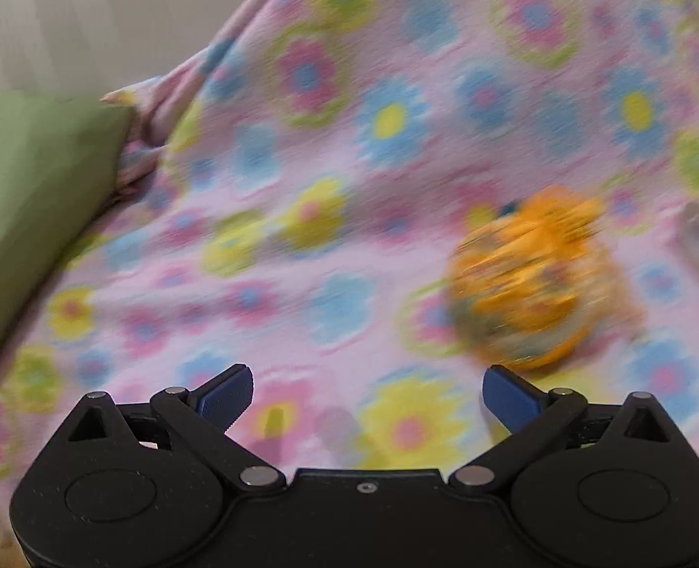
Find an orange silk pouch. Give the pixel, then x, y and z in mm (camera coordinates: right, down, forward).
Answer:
[522, 277], at (70, -3, 138)

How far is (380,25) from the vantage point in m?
0.22

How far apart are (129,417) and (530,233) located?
165mm

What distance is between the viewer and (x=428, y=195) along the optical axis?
0.24 m

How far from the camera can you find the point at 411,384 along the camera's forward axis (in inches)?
6.59

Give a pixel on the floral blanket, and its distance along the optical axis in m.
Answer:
[365,136], 0.248 m

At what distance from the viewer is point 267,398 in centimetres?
18.3

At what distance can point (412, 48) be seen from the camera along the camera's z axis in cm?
22.2

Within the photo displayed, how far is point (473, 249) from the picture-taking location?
0.17m

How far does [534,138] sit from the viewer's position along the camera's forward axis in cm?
21.3

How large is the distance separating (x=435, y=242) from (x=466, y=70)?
125mm

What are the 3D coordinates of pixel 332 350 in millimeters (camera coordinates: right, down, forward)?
(-10, 36, 198)

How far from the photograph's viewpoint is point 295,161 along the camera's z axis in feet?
0.89

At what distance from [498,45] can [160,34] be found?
341 mm

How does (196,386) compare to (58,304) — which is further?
(58,304)

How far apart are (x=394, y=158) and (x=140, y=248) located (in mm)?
217

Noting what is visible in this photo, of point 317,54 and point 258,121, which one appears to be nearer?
point 317,54

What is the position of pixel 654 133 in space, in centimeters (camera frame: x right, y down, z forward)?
(22.3, -11.2, 18.1)
